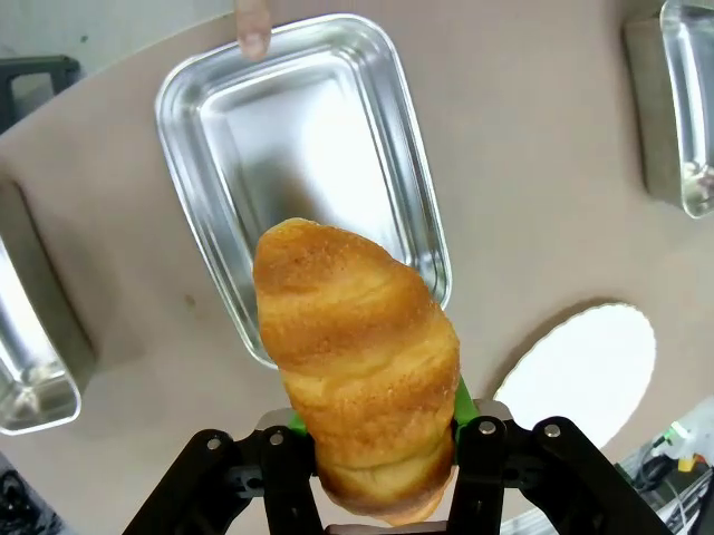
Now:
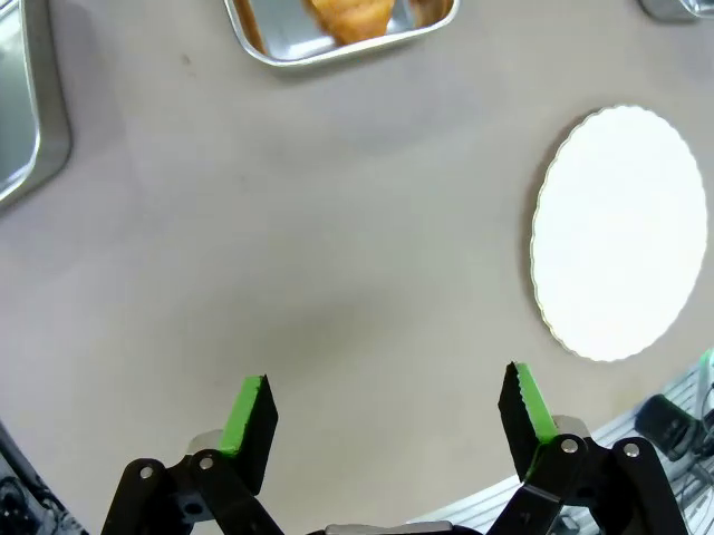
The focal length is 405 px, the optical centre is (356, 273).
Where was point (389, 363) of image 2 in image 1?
hidden
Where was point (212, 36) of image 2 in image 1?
[210, 276]
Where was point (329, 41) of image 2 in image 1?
hidden
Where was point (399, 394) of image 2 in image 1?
hidden
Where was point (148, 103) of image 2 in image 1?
[159, 331]
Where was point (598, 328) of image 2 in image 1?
hidden
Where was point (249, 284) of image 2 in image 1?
hidden
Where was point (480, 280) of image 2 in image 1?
hidden
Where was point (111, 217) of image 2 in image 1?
[141, 411]
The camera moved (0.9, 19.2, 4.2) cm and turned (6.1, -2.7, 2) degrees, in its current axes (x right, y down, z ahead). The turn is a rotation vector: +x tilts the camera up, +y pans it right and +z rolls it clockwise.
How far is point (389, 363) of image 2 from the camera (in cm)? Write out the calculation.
In image 1: hidden, so can't triangulate
Estimated depth ≈ 29.8 cm
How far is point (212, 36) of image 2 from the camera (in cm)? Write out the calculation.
In image 1: (210, 276)
Lens distortion: too large to triangulate
Estimated depth ≈ 22.6 cm
